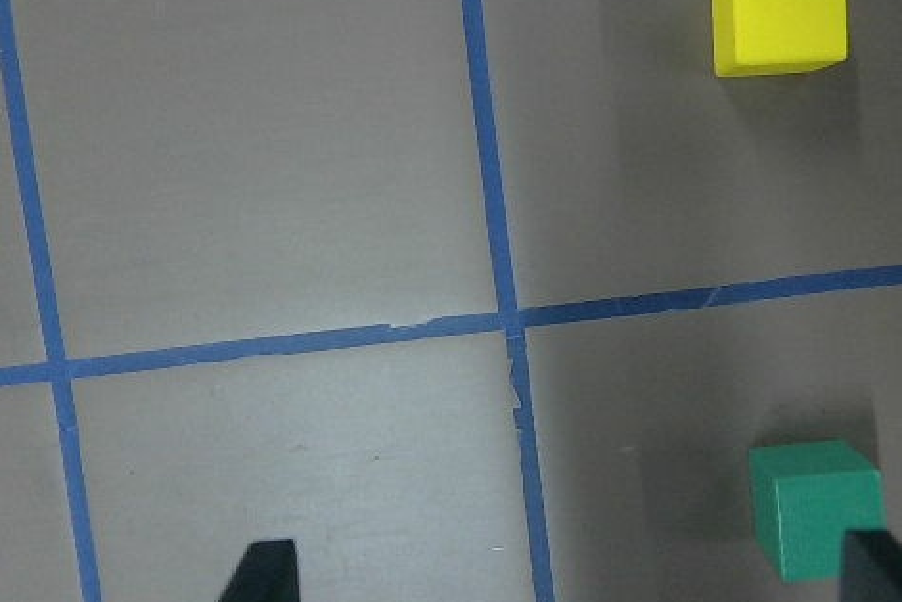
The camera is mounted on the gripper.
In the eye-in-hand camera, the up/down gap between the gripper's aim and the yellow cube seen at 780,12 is 0.129 meters up.
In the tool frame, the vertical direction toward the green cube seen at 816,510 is down.
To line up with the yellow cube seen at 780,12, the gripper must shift right.
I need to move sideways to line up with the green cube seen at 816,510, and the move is 0.134 meters to the right.
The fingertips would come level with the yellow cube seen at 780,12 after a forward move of 0.249 meters.
